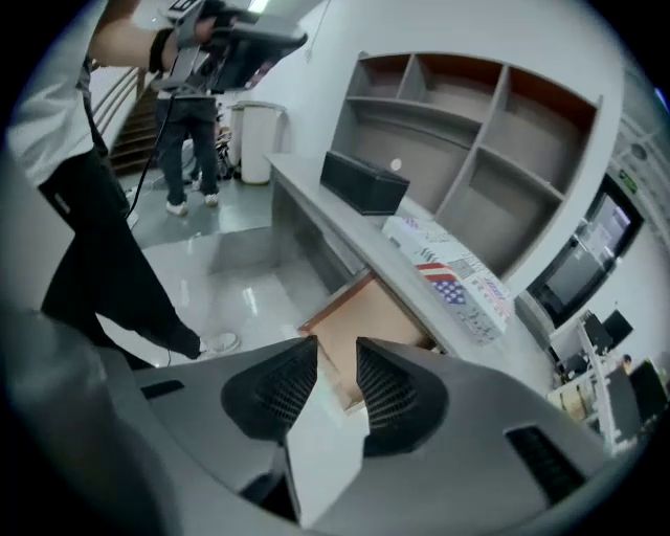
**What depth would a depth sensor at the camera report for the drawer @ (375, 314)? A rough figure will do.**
31 centimetres

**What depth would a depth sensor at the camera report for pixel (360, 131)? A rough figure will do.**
67 centimetres

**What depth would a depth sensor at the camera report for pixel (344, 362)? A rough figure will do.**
29 centimetres

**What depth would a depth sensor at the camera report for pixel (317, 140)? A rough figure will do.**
95 centimetres

